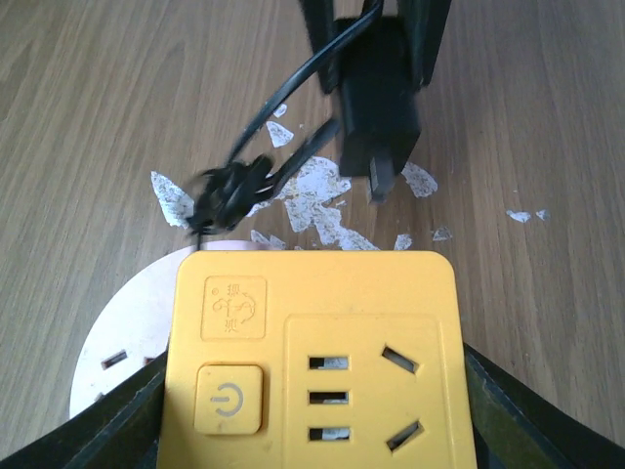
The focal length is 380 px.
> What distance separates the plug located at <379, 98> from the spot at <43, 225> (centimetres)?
16.9 centimetres
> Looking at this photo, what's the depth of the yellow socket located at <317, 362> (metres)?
0.075 metres
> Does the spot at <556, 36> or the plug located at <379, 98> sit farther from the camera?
the spot at <556, 36>
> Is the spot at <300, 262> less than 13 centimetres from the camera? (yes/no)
yes
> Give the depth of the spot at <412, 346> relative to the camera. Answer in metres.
0.075 metres
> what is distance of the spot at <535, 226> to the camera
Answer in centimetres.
17.7 centimetres
